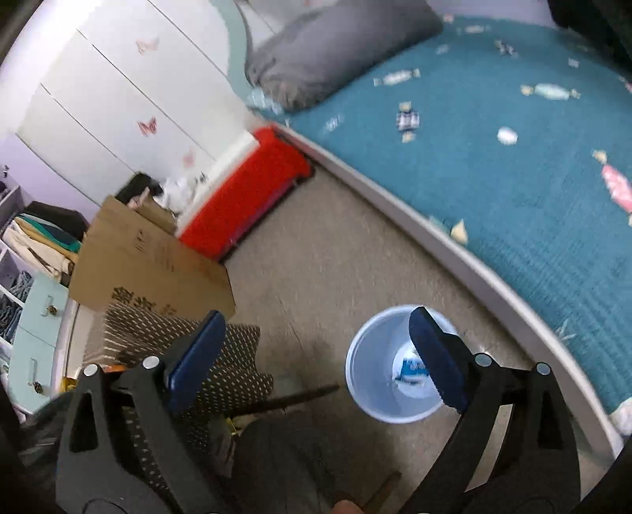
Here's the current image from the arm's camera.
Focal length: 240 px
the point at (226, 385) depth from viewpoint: 29.5 cm
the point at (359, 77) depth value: 78.1 cm
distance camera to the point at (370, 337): 53.0 cm
